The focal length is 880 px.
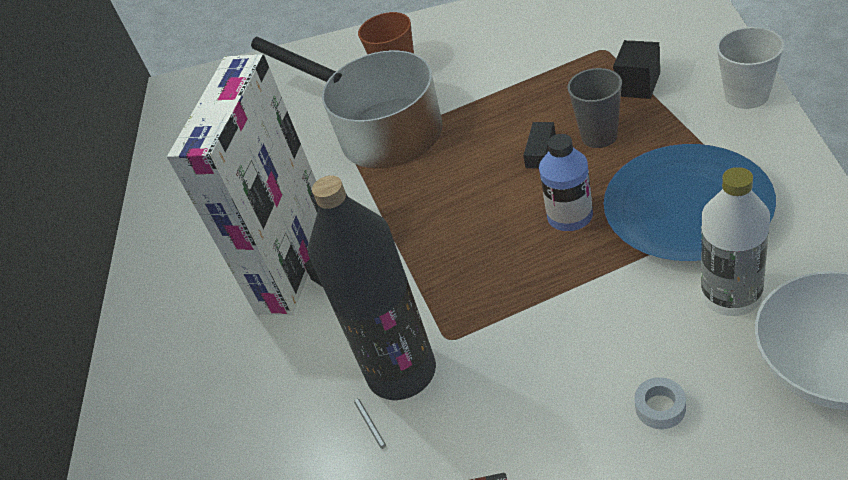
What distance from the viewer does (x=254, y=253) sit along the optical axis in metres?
1.089

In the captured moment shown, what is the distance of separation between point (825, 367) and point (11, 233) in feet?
3.121

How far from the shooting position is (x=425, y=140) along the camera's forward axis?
52.43 inches

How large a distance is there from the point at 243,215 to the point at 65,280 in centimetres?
30.7

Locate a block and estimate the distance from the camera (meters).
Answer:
(638,68), 1.285 meters

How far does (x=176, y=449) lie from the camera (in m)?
1.067

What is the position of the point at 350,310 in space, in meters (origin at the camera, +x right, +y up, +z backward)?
(-0.077, -0.074, -0.929)

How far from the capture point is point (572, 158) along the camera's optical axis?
1.104 m

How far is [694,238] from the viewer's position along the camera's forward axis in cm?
111.3

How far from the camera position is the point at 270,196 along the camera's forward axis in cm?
111.0

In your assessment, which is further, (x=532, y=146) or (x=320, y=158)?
(x=320, y=158)

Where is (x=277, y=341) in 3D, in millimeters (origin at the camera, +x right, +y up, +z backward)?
(-191, -132, -1150)

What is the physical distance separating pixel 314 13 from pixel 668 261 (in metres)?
2.520

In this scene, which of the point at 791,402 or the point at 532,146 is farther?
the point at 532,146

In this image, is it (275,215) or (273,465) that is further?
(275,215)

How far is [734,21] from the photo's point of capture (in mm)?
1402

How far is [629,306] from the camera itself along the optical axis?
106.8 cm

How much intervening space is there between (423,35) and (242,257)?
0.643 meters
